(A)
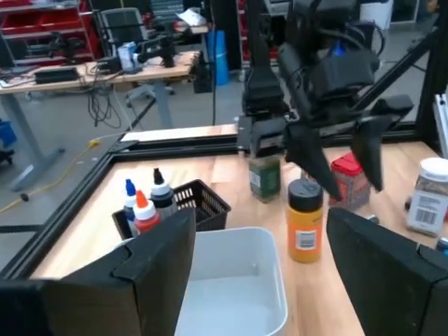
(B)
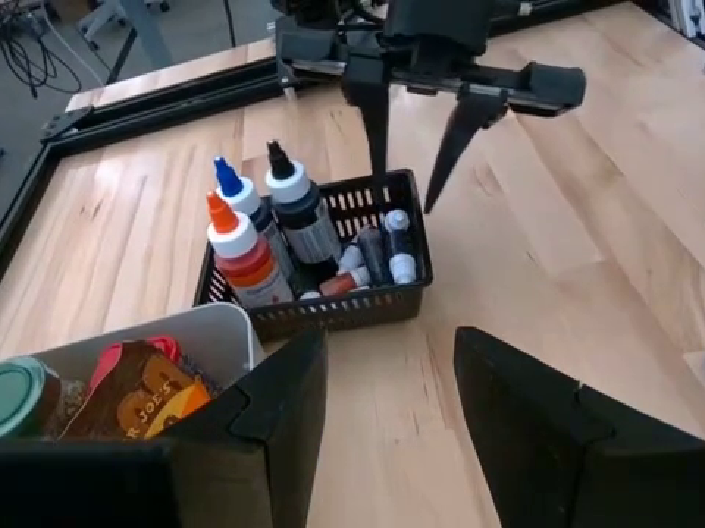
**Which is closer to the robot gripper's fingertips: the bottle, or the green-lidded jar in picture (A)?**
the bottle

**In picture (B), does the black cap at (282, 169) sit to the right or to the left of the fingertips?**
left

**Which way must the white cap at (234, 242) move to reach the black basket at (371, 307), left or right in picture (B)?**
right

